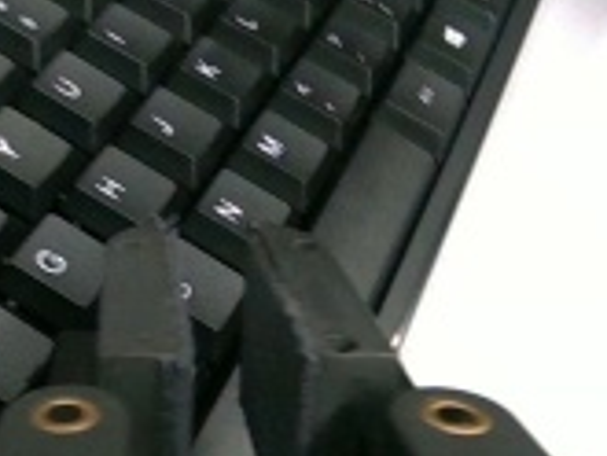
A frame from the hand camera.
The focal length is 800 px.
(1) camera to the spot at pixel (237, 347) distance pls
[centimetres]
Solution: Roughly 13.0 cm
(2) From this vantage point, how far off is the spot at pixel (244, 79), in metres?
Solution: Roughly 0.163 m
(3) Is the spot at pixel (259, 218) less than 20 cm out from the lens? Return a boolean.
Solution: True
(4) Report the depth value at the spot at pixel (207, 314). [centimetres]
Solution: Roughly 12.8 cm
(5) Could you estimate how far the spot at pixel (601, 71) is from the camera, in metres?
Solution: Roughly 0.236 m
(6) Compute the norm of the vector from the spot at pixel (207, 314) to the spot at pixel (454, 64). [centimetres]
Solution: Roughly 9.4 cm
